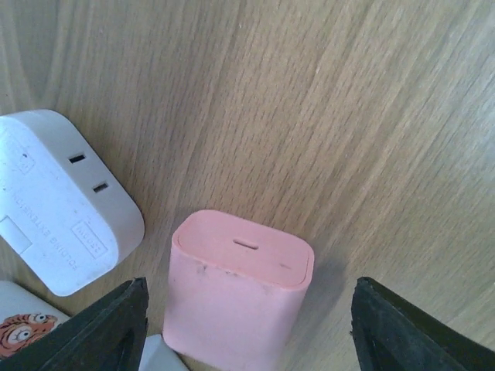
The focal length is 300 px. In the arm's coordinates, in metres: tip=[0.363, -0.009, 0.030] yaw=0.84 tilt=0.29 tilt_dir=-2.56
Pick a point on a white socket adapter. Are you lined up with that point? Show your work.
White socket adapter: pixel (62, 201)
Where the gripper would land: (248, 297)
Offset right in the picture ≈ -0.066 m
Offset up in the picture ≈ 0.026 m
Picture right, in the arm's axes = (cos(yaw), sin(yaw)) = (cos(0.84), sin(0.84)) = (0.667, 0.745)
Picture up, in the arm's axes = (-sin(yaw), cos(yaw)) = (-0.745, 0.667)
Move = offset right × picture right + offset up × picture up = -0.066 × (0.667, 0.745) + 0.026 × (-0.745, 0.667) = (-0.063, -0.032) m
Goal = tip + move = (0.363, -0.009) + (-0.063, -0.032) = (0.300, -0.041) m
Distance to move = √((-0.063)² + (-0.032)²) = 0.071 m
Lined up (within 0.02 m)? 0.071 ≥ 0.02, so no
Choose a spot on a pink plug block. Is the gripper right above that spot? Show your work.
Pink plug block: pixel (240, 282)
Where the gripper would land: (248, 297)
Offset right in the picture ≈ 0.000 m
Offset up in the picture ≈ 0.012 m
Picture right, in the arm's axes = (cos(yaw), sin(yaw)) = (cos(0.84), sin(0.84)) = (0.667, 0.745)
Picture up, in the arm's axes = (-sin(yaw), cos(yaw)) = (-0.745, 0.667)
Move = offset right × picture right + offset up × picture up = 0.000 × (0.667, 0.745) + 0.012 × (-0.745, 0.667) = (-0.009, 0.008) m
Goal = tip + move = (0.363, -0.009) + (-0.009, 0.008) = (0.354, -0.001) m
Distance to move = √((-0.009)² + 0.008²) = 0.012 m
Lined up (within 0.02 m)? 0.012 < 0.02, so yes
